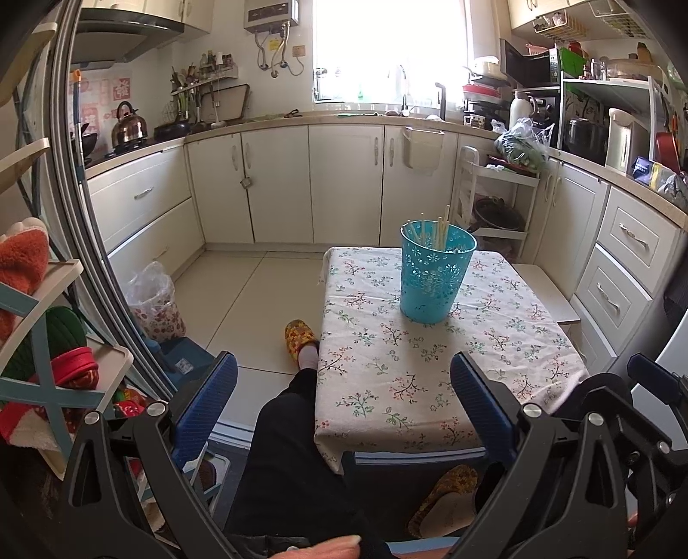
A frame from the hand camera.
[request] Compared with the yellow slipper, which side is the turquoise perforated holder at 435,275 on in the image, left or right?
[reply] Right
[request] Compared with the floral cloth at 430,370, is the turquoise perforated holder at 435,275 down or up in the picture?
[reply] Up
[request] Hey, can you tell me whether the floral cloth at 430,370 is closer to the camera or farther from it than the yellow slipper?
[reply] Closer
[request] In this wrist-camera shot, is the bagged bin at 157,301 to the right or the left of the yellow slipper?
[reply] Left
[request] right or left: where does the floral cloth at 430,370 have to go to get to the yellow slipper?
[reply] Left
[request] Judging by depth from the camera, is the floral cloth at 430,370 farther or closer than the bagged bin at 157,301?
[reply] Closer
